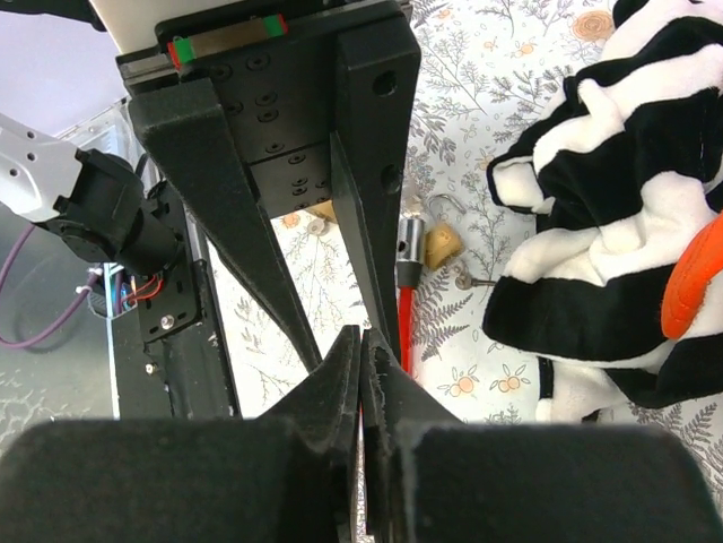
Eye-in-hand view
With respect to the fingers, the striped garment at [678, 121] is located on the right.
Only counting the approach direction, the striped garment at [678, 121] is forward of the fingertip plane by 7 inches.
